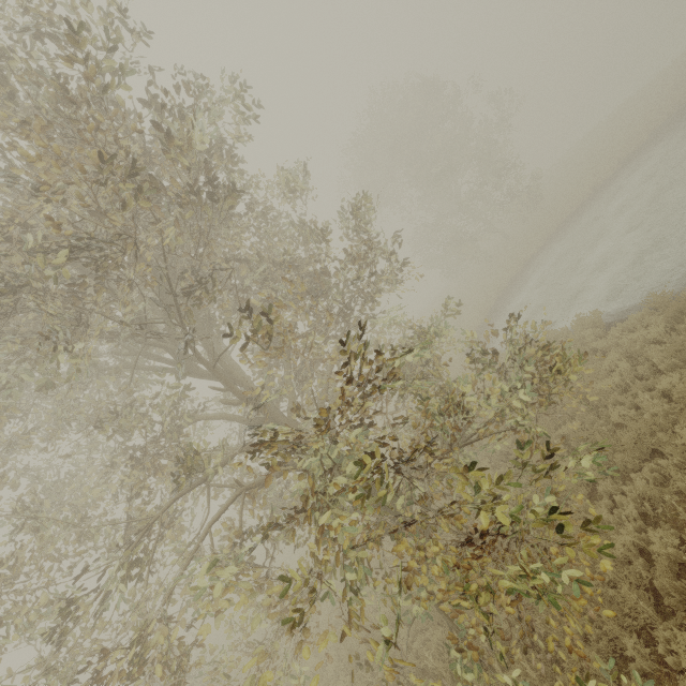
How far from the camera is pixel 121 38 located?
3.51 metres

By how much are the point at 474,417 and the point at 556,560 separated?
2.29 metres

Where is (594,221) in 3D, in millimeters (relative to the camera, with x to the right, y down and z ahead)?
(14622, -7077, 19953)

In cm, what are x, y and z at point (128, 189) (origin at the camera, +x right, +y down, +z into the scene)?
(-246, -176, 393)

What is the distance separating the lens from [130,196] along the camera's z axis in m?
3.96

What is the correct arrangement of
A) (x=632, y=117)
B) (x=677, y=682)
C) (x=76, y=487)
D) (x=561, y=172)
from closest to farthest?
(x=677, y=682), (x=76, y=487), (x=632, y=117), (x=561, y=172)

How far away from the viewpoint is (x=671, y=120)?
20953 millimetres

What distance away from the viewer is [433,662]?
25.0 feet

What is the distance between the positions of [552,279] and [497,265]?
11231mm

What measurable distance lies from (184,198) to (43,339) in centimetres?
275

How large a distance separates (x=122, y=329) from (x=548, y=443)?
275 inches

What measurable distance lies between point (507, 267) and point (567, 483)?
67.1 feet

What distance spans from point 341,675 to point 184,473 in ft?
27.8

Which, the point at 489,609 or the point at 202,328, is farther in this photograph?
the point at 202,328

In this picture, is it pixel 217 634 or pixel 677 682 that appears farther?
pixel 217 634

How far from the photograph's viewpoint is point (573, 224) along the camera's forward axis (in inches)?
876

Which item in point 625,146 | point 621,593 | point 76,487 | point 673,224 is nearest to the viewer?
point 621,593

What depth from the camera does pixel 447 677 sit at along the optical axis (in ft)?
22.9

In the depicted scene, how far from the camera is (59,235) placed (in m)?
4.90

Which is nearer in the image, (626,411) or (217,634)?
(626,411)

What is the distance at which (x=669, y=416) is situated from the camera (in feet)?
24.5

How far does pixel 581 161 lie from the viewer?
30.9 metres

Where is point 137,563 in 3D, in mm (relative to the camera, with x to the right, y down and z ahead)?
(-3352, 3597, 5602)
